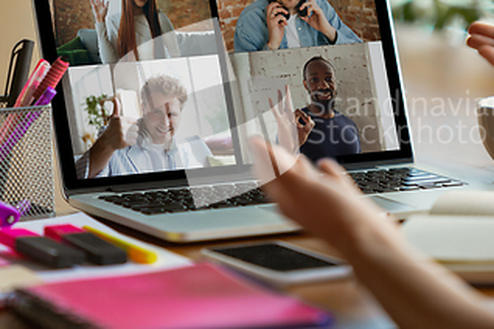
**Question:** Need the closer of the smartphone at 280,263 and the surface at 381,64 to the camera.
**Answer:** It looks like the smartphone at 280,263 is nearer.

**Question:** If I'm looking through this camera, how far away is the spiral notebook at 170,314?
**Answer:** Close to 68.1 cm.

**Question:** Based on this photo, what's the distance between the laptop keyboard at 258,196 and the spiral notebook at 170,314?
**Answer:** Around 30.4 cm.

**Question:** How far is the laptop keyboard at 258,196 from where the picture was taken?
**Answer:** The camera is 97.9 cm from the laptop keyboard at 258,196.

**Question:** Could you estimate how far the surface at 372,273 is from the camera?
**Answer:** The camera is 66.6 cm from the surface at 372,273.

